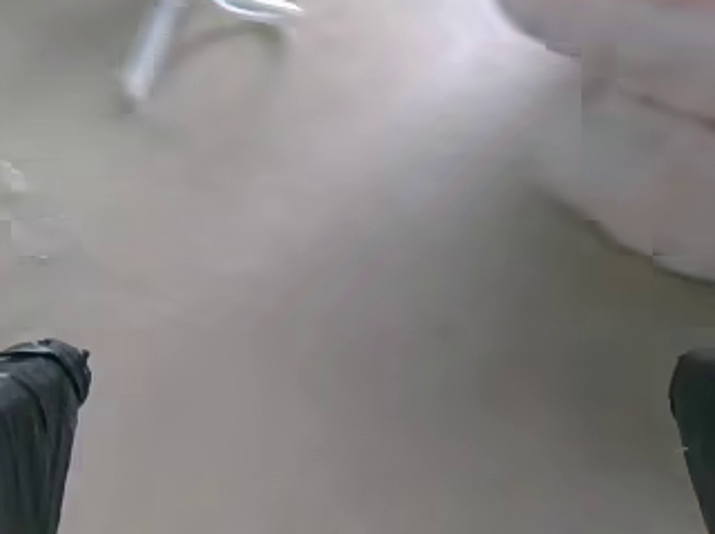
Is the spot at pixel (x=475, y=65) nearer to the camera than the spot at pixel (x=689, y=455), or the other way round? Answer in a sentence.
Depth-wise, of the spot at pixel (x=689, y=455) and the spot at pixel (x=475, y=65), the nearer is the spot at pixel (x=689, y=455).
Between the spot at pixel (x=691, y=406) and the spot at pixel (x=212, y=381), how far is it (centimeters)? Answer in a sentence.
Measured point to point, the spot at pixel (x=212, y=381) and the spot at pixel (x=691, y=406) are 8.5 cm apart.
the depth at the spot at pixel (x=268, y=174) (centimeters)? Answer in a sentence.
The spot at pixel (x=268, y=174) has a depth from the camera of 19.3 cm.
which is nearer, the spot at pixel (x=691, y=406) or the spot at pixel (x=212, y=381)
Answer in a sentence.
Between the spot at pixel (x=212, y=381) and the spot at pixel (x=691, y=406), the nearer to the camera turns out to be the spot at pixel (x=691, y=406).
Range to the spot at pixel (x=649, y=181) (centimeters)? Answer in a sentence.
The spot at pixel (x=649, y=181) has a depth from the camera of 16.6 cm.
Estimate the distance from the camera to the spot at pixel (x=152, y=330). Measure in centimeters. Answer in a sentence.
The camera is separated from the spot at pixel (x=152, y=330) by 16.8 cm.
